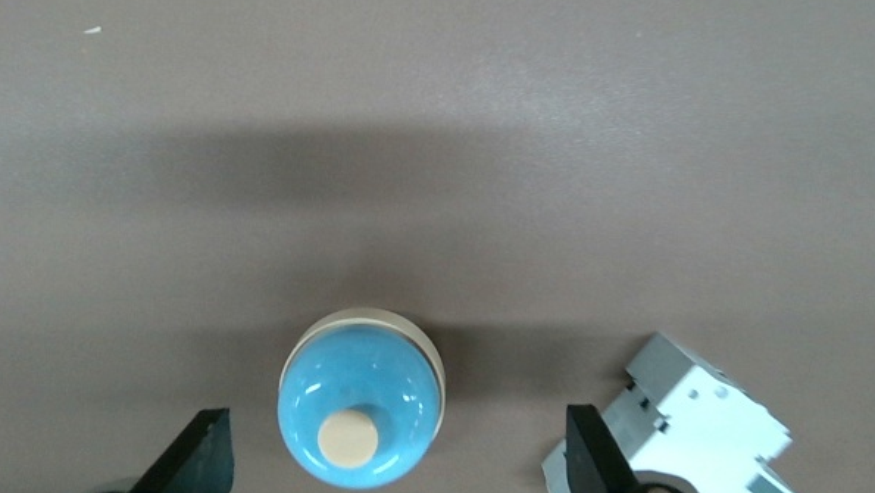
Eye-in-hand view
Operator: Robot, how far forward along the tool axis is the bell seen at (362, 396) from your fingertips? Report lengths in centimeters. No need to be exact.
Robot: Around 3 centimeters to go.
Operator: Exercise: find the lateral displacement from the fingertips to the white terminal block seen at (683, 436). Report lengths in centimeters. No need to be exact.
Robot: Best guess: 9 centimeters right.
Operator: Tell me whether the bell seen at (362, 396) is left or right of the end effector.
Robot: Left, that's it.
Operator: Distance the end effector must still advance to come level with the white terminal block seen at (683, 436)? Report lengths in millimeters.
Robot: 24 millimeters more.
